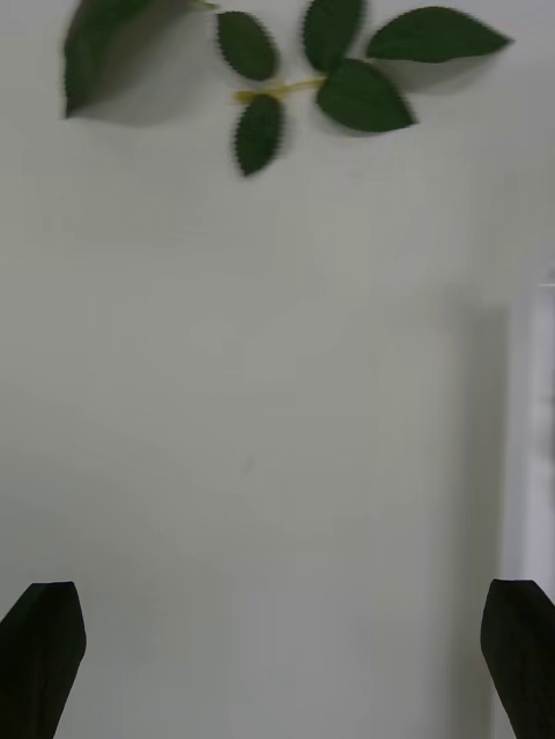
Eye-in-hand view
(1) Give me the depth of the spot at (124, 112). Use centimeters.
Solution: The depth is 27.7 centimeters.
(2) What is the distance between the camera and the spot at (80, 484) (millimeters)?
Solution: Maybe 289 millimeters.
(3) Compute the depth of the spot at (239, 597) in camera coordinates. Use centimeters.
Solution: Roughly 27.3 centimeters.
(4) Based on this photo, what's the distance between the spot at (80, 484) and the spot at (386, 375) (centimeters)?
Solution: Just about 20.2 centimeters.
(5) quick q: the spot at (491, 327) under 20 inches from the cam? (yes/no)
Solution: yes
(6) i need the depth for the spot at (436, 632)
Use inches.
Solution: 10.0 inches, roughly.
